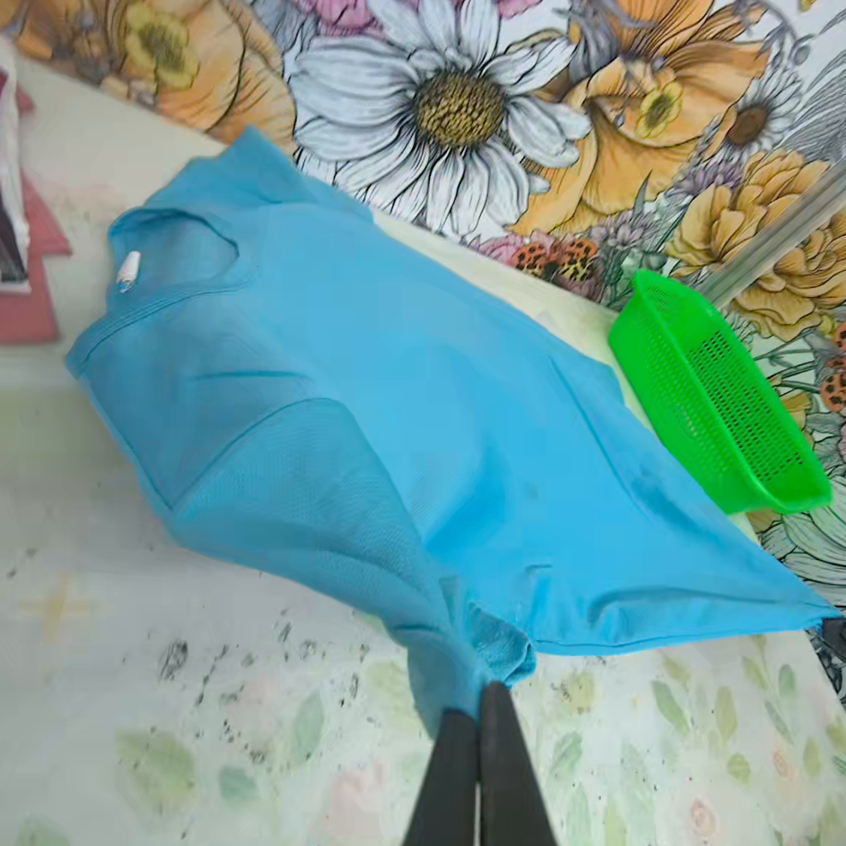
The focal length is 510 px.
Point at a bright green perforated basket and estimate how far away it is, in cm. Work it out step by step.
Position in the image: (706, 406)
Edge pixels: (633, 292), (784, 513)
Span in the image = sqrt((784 - 633)**2 + (513 - 292)**2) = 268 px
Actual span ~ 32.9 cm
Distance from the camera = focal length * actual span / span in the image = 510 * 32.9 / 268 = 62.6 cm
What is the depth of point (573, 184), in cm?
68.2
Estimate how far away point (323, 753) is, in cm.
28.4
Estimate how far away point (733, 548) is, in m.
0.361
